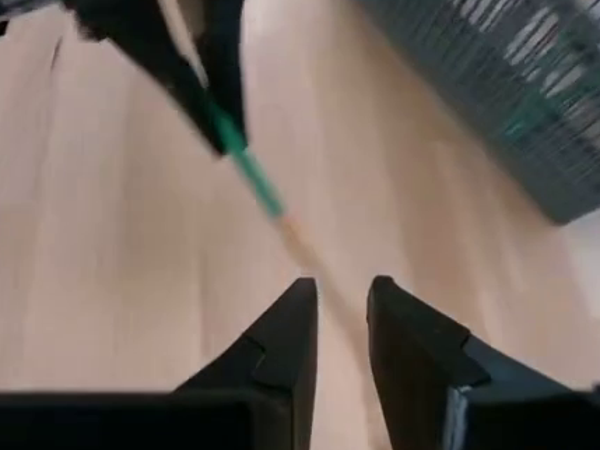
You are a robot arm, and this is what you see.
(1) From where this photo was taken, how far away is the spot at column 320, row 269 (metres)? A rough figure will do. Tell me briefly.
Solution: Roughly 0.30 meters from the viewpoint.
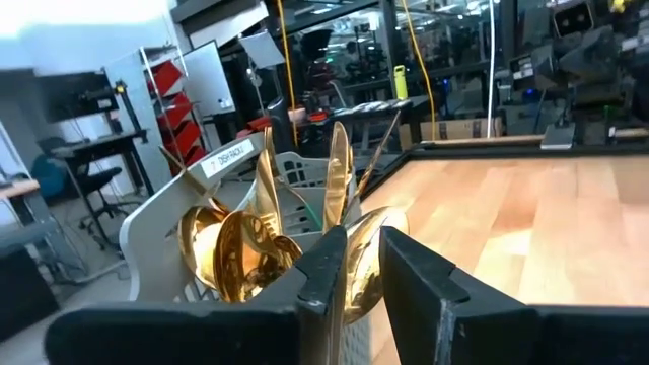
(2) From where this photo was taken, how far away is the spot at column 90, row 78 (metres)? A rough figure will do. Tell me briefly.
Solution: Roughly 2.61 meters from the viewpoint.
